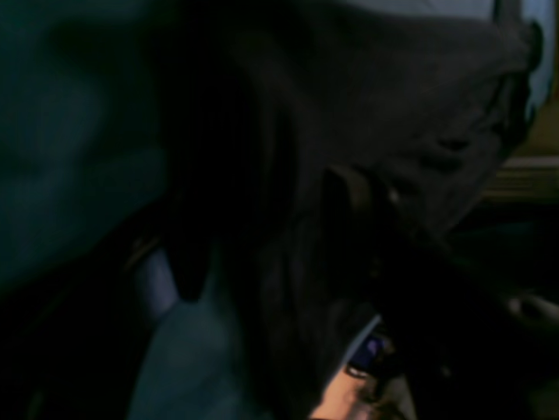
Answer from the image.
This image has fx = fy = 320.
[request] The spot at (120, 209) or the spot at (366, 316): which one is farther away from the camera?
[reply] The spot at (366, 316).
[request] The spot at (341, 121) or the spot at (44, 67): which one is farther away from the camera?
[reply] The spot at (341, 121).
[request] The spot at (9, 43) or the spot at (123, 147): which one is farther away from the camera?
[reply] The spot at (123, 147).
[request] What depth would a depth sensor at the camera report for the spot at (112, 201)? Roughly is fine. Write numbers in words.
[reply] Ten centimetres.
